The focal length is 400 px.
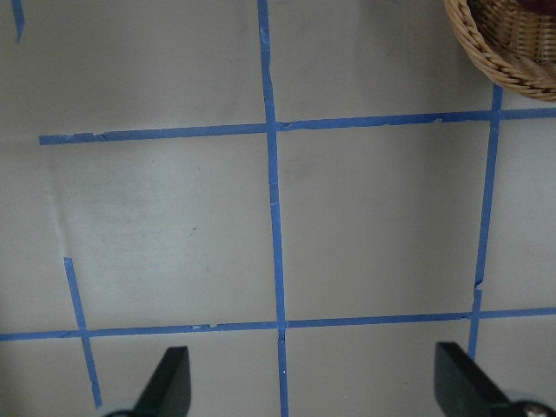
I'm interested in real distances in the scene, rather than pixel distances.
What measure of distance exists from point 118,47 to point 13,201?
0.210 m

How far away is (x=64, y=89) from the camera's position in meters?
0.415

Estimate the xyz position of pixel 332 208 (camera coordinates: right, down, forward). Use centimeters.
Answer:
(5.9, 0.0, 45.1)

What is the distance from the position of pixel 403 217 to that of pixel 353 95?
5.79 inches

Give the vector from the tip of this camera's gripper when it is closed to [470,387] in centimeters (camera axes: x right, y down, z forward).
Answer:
(4.4, -0.6, -4.3)

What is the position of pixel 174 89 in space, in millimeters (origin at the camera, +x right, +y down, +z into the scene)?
(-108, -122, 414)

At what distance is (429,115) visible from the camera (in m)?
0.422

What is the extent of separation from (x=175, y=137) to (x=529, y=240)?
0.413 metres

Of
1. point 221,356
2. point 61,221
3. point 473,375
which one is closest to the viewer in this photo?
point 473,375

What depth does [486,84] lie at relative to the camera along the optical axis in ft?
1.354

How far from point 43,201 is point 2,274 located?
0.364 ft

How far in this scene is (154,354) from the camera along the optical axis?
1.665ft

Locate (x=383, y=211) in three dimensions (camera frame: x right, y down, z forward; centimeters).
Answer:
(11.6, 0.3, 45.2)

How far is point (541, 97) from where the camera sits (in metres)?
0.347

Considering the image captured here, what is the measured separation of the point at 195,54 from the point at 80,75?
12.1cm

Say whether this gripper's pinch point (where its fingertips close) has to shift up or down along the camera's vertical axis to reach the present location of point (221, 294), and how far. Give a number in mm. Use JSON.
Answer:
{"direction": "down", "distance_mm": 46}

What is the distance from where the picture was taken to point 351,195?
0.447 m

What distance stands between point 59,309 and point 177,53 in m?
0.334

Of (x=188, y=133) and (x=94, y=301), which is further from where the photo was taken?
(x=94, y=301)

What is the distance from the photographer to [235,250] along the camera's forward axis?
1.528ft

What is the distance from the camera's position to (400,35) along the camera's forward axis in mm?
399

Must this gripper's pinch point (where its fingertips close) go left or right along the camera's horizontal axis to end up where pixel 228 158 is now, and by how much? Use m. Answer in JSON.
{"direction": "left", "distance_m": 0.067}

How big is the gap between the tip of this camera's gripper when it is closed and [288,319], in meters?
0.341

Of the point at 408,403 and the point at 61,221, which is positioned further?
the point at 408,403

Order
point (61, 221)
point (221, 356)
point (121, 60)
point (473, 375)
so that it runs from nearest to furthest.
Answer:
point (473, 375) → point (121, 60) → point (61, 221) → point (221, 356)

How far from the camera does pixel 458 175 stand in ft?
1.443

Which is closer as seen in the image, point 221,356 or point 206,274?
point 206,274
